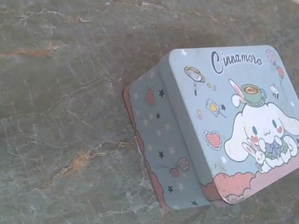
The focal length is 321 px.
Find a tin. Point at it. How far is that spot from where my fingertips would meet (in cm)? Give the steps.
Where the fingertips would meet: pixel (141, 219), depth ≈ 9.4 cm
Tin: pixel (223, 124), depth ≈ 26.0 cm
Forward = object depth - fingertip depth = 26.0 - 9.4 = 16.6 cm
Right of the fingertips ≈ 6.9 cm
Down from the fingertips ≈ -1.6 cm
Distance = √(forward² + right² + down²) = √(16.6² + 6.9² + (-1.6)²) = 18.0 cm
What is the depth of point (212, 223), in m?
0.315
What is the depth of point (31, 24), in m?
0.282
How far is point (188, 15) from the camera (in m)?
0.423
